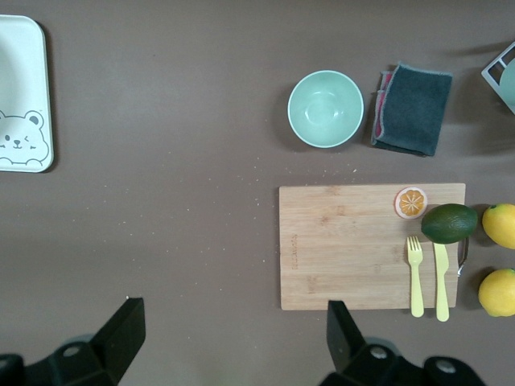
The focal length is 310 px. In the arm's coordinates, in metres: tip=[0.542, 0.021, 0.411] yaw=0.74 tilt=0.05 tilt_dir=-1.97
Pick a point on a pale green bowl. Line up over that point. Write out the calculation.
Pale green bowl: pixel (326, 100)
Spot straight below the gripper: (262, 195)
Offset right in the image ≈ 0.110 m
Offset up in the image ≈ 0.165 m
Image right, in the arm's axes = (cos(yaw), sin(yaw)) = (cos(0.74), sin(0.74)) = (0.738, 0.674)
Image up, in the arm's axes = (-sin(yaw), cos(yaw)) = (-0.674, 0.738)
Move = offset right · image right + offset up · image up = 0.110 · (0.738, 0.674) + 0.165 · (-0.674, 0.738) = (-0.030, 0.196) m
Target = tip + move = (0.542, 0.021) + (-0.030, 0.196) = (0.512, 0.217) m
Length of the move = √((-0.030)² + 0.196²) = 0.198 m
Lined up to begin with (within 0.02 m)? 0.198 ≥ 0.02, so no
